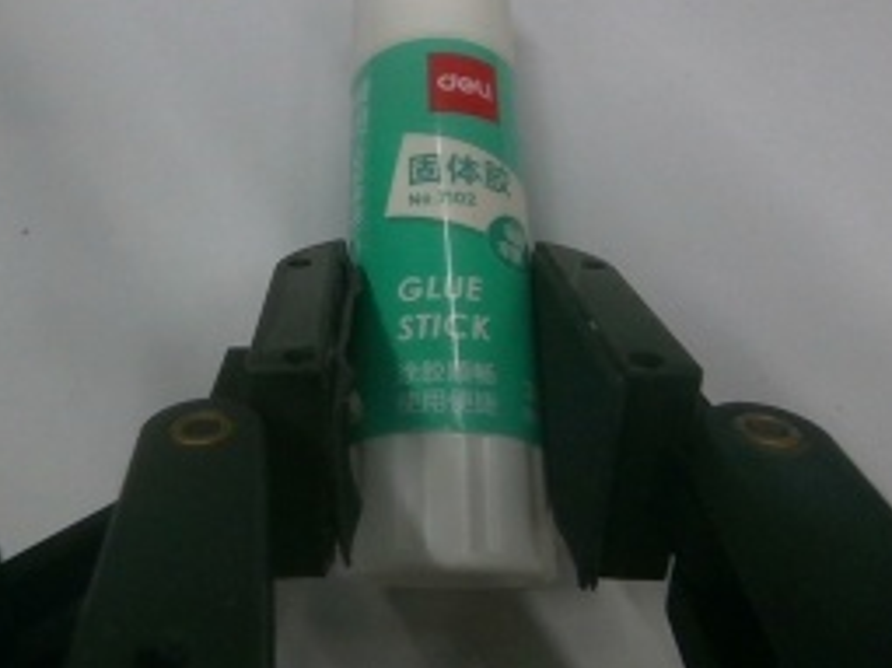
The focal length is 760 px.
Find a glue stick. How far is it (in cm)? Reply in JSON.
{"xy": [452, 522], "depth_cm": 6.8}
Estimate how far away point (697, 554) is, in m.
0.062
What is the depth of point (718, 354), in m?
0.113
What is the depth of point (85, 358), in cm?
11.6
